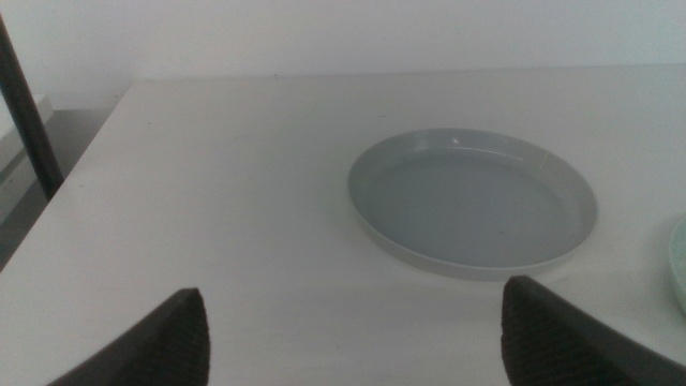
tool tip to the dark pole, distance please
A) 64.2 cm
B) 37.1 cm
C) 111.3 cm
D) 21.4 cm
B) 37.1 cm
